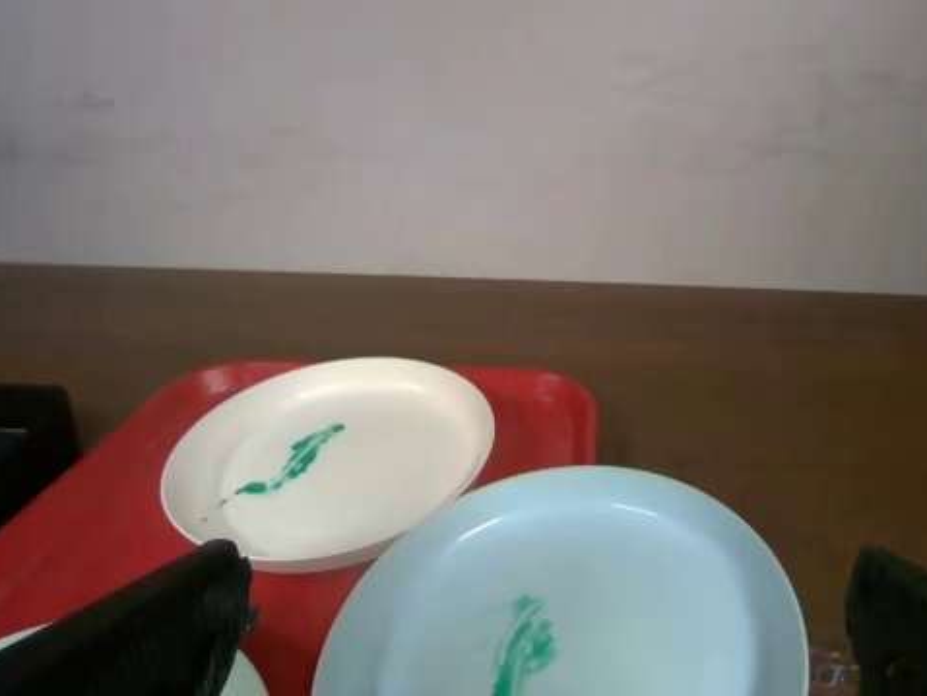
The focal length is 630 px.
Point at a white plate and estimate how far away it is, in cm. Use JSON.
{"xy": [584, 586], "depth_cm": 28.3}
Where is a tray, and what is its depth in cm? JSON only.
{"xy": [90, 537], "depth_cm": 33.1}
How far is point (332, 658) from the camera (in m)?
0.24
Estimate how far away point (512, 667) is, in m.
0.25
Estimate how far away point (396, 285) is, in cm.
63.3
